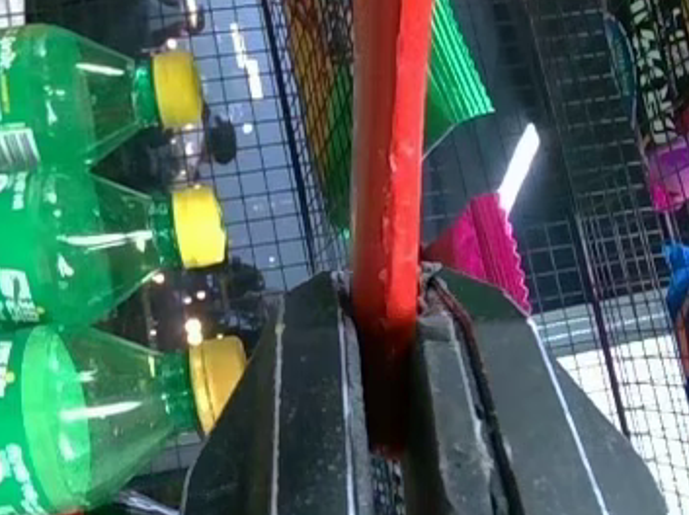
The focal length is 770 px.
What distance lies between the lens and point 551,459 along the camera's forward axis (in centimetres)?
6.5

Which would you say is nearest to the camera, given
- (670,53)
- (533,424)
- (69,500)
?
(533,424)

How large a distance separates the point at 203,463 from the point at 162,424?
187mm

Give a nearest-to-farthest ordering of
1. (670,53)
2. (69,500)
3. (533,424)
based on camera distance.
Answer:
(533,424) → (69,500) → (670,53)

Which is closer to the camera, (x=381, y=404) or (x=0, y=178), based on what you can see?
(x=381, y=404)

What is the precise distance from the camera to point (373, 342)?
0.08 m

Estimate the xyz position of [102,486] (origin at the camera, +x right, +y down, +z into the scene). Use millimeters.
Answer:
(-74, 70, 236)

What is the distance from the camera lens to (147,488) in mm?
265

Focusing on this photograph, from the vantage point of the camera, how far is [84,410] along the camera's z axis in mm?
232

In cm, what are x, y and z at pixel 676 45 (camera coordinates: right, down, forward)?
(12.0, -7.7, 28.3)

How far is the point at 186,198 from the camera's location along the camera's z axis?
0.924ft

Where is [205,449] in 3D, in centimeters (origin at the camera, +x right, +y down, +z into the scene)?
(-1.2, 1.7, 6.9)

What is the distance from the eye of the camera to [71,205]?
0.27m

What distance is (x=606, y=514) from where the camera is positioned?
62 mm

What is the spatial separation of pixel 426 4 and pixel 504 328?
0.107 feet

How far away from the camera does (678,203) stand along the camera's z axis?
361mm

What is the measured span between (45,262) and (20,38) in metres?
0.09

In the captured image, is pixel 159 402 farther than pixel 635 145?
No

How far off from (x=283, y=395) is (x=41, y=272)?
0.677 feet

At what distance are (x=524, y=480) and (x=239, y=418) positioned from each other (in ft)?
0.08

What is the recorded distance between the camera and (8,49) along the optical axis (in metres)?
0.27
